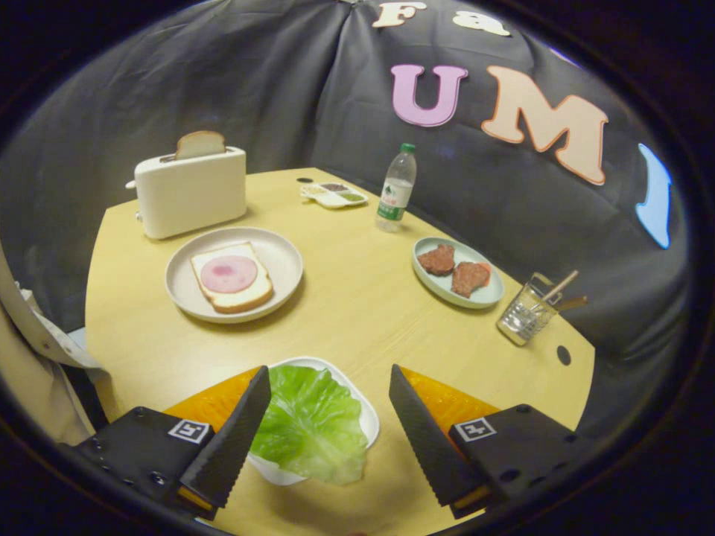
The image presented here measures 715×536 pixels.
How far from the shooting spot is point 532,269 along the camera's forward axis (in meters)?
0.548

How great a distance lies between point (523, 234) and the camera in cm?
54.2

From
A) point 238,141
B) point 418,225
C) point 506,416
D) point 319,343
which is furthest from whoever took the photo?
point 238,141

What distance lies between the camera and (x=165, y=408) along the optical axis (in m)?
0.153

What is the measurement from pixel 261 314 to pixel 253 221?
0.974ft

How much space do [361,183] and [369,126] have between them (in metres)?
0.260

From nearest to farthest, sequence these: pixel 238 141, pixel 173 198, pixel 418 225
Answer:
pixel 173 198
pixel 418 225
pixel 238 141

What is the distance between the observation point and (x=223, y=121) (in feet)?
2.111

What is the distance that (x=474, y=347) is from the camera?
32.6cm

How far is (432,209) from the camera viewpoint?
0.745 metres

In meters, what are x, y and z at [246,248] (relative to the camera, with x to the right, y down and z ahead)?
(-0.171, -0.037, 0.352)

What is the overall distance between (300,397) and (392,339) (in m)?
0.157

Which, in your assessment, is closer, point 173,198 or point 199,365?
point 199,365

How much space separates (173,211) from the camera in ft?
1.108

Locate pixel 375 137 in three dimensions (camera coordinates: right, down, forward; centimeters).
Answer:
(7.2, -54.2, 76.4)

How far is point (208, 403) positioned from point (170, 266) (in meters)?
0.292

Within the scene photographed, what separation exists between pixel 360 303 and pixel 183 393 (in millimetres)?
277

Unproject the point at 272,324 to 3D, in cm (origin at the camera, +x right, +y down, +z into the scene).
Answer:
(-10.8, 8.2, 29.0)

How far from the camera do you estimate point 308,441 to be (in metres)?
0.160

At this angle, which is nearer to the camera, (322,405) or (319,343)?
(322,405)

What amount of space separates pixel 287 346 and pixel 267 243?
21.0 centimetres

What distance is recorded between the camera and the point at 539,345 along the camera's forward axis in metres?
0.346

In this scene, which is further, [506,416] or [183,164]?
[183,164]
